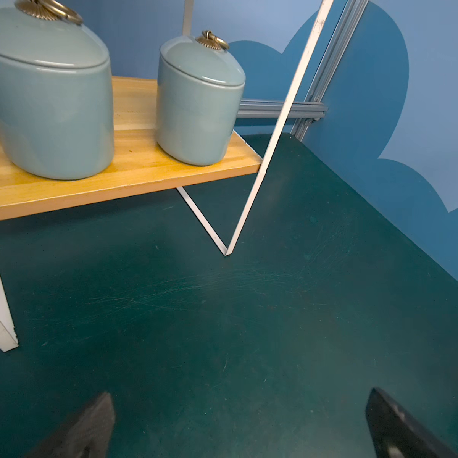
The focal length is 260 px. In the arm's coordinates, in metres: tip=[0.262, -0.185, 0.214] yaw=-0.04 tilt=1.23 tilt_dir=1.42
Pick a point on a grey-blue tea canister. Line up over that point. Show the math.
Grey-blue tea canister: pixel (38, 59)
Where the gripper would land: below the image
Error right in the image ≈ -0.124 m
Error up in the image ≈ 0.137 m
Image right, in the arm's axes = (cos(yaw), sin(yaw)) = (cos(-0.04), sin(-0.04)) = (0.999, -0.040)
Image up, in the arm's axes = (-sin(yaw), cos(yaw)) = (0.040, 0.999)
Move = error right · image right + error up · image up = -0.124 · (0.999, -0.040) + 0.137 · (0.040, 0.999) = (-0.118, 0.142) m
Target = tip + move = (0.262, -0.185) + (-0.118, 0.142) = (0.144, -0.043) m
Distance to move = √((-0.118)² + 0.142²) = 0.185 m
Lined up to begin with (within 0.02 m)? 0.185 ≥ 0.02, so no
